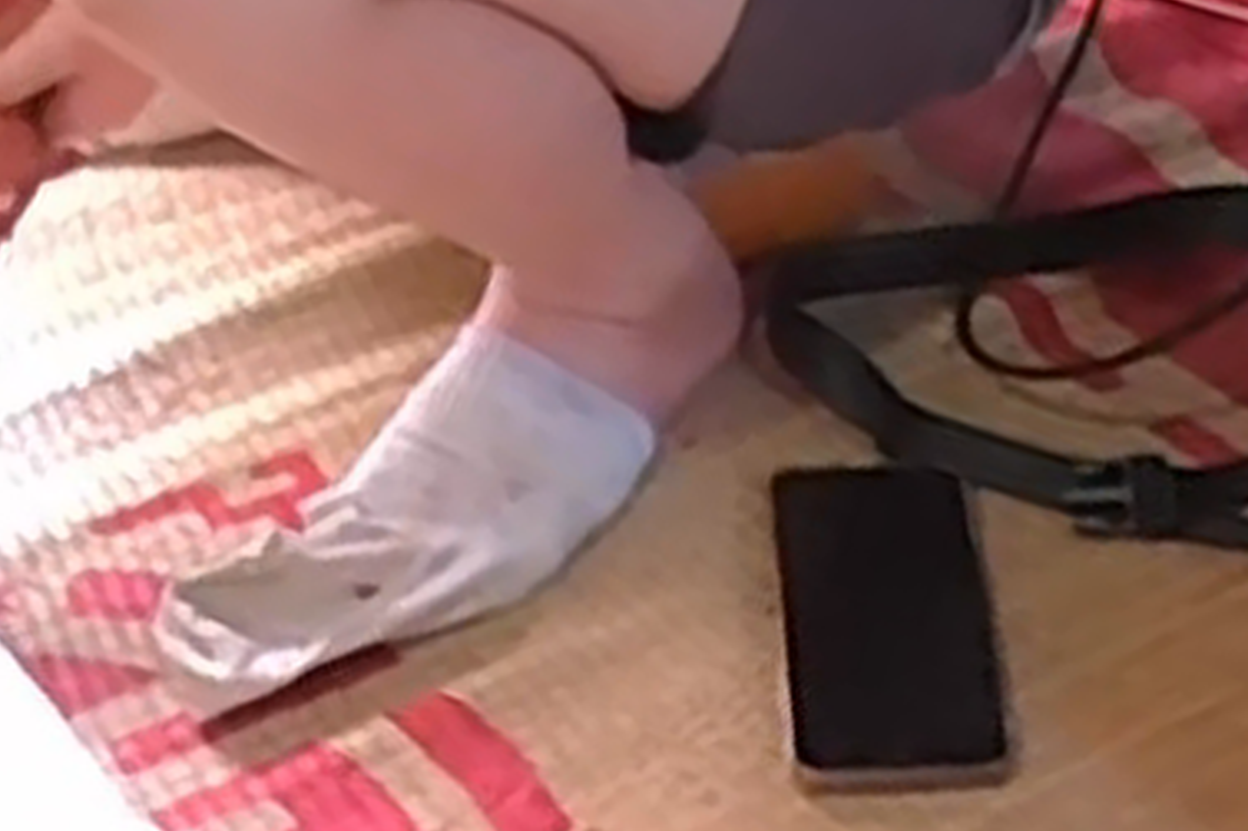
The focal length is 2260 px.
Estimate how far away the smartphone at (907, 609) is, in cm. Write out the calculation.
Edges: (892, 465), (892, 789)
True span across the view ≈ 11.8 cm
Span in pixels = 789 - 465 = 324 px
Distance = focal length × true span / span in pixels = 2260 × 11.8 / 324 = 82.3 cm
